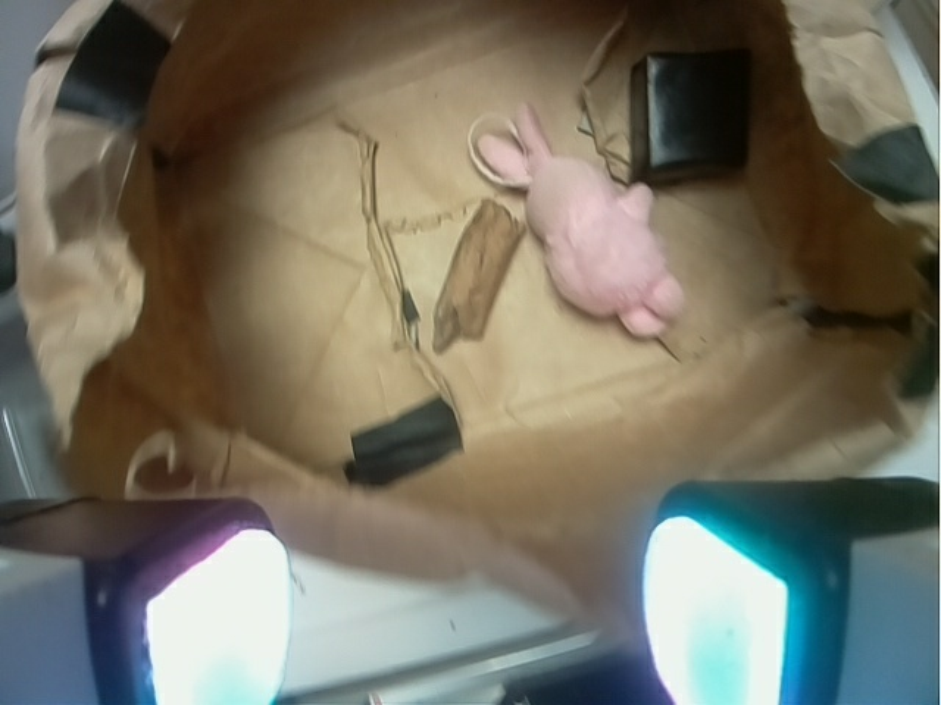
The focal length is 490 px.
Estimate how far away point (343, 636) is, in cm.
23.0
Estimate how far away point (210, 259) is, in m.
0.234
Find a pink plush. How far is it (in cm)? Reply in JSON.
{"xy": [606, 260], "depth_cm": 18.4}
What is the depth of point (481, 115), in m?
0.221
